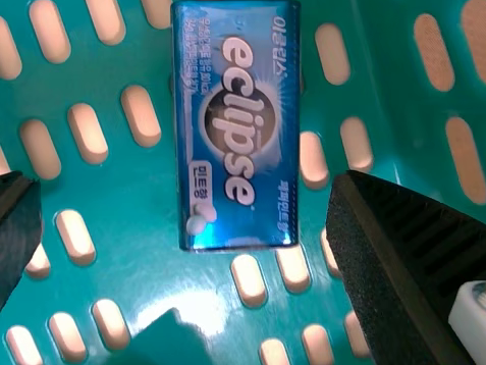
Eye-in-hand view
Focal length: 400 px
(1) Please work out how wide the blue box is. Give it in centimeters. Round it. Leave out the unit.
Solution: 4
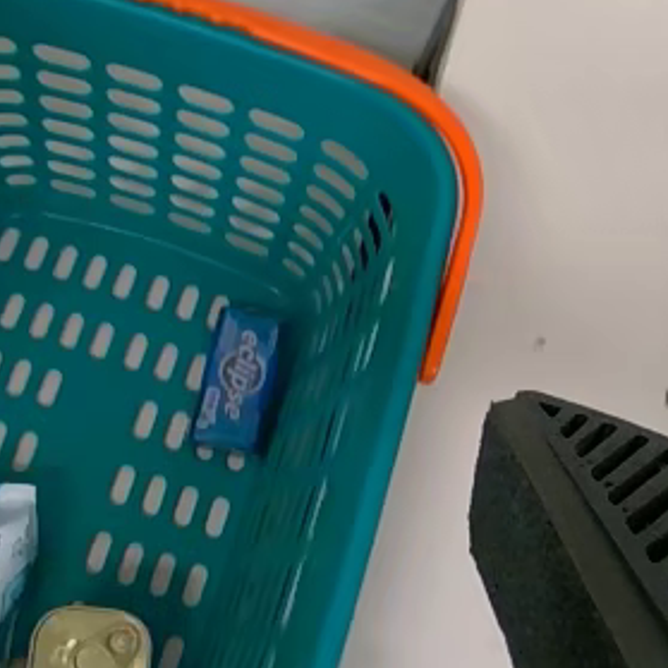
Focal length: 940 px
(2) Please work out how wide the small blue box is. Give it in centimeters. Round it. Leave out the unit.
Solution: 4
